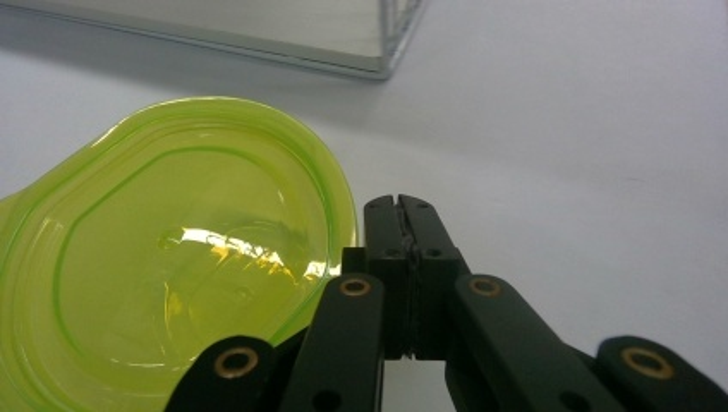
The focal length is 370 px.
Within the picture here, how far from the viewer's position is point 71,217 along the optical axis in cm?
16.4

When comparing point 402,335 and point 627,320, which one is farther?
point 627,320

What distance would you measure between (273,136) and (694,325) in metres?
0.182

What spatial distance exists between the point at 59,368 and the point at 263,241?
0.079 metres

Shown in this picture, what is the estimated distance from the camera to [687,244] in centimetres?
15.2

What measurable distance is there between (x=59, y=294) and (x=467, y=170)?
0.591 ft

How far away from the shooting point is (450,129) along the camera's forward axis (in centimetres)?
19.3

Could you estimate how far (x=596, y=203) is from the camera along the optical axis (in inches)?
6.50

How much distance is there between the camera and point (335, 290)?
0.231 feet

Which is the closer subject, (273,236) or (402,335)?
(402,335)

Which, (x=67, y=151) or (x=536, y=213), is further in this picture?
(x=67, y=151)

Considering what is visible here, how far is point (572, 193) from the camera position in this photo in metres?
0.169

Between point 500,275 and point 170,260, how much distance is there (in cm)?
13.9

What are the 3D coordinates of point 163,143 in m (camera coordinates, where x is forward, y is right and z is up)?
(0.173, -0.093, 0.029)

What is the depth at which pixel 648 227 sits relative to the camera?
0.518ft

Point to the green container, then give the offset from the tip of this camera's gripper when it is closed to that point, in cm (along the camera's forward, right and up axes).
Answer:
[170,258], offset (4.6, -9.1, -1.6)

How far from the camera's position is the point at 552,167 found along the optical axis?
176mm

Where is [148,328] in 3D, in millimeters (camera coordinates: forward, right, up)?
(138, -80, -46)
